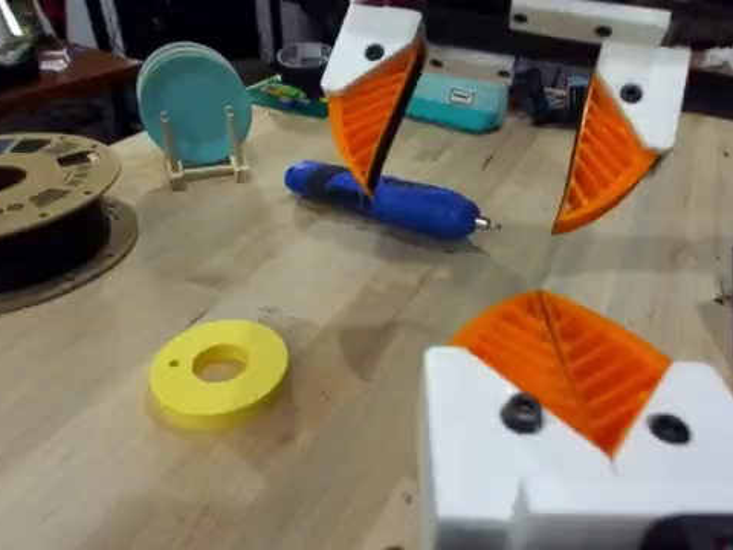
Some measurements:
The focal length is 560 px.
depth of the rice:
No rice in view
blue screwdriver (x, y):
(x=391, y=199)
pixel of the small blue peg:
Not in this picture
